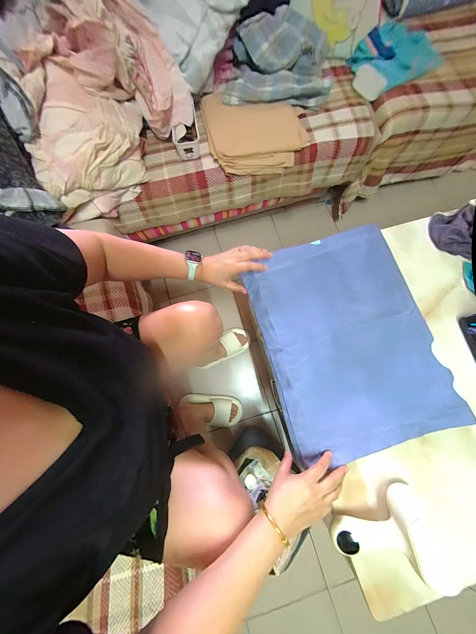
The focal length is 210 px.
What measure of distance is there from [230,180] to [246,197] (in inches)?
3.56

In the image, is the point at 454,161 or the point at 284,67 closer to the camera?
the point at 284,67

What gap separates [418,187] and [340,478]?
4.659ft

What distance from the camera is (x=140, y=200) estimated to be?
2.248ft

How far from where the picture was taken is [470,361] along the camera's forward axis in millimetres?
485

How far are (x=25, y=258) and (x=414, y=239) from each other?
0.771 meters

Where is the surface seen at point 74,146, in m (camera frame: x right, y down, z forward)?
(-0.425, -0.446, 0.536)

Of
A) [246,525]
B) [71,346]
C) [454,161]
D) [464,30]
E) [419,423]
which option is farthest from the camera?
[454,161]

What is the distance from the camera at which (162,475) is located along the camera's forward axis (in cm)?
32.4

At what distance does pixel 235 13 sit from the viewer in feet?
2.143

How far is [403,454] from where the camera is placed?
0.432m

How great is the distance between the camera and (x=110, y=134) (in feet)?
1.809

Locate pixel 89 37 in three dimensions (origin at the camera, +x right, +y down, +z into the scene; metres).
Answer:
(-0.381, -0.719, 0.528)

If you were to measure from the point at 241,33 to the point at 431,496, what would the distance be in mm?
1392

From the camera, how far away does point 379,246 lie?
1.711 feet

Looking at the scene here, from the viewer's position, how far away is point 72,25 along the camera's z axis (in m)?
0.507

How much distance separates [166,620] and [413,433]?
505mm

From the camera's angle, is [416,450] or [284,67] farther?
[284,67]

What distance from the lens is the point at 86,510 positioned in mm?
199

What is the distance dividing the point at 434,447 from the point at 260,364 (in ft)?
1.903

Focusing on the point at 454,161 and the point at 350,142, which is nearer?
the point at 350,142

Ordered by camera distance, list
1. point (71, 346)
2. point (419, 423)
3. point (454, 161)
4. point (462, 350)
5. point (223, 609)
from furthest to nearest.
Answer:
point (454, 161) → point (462, 350) → point (419, 423) → point (223, 609) → point (71, 346)

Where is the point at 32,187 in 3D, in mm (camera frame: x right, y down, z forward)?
(-505, -318, 505)
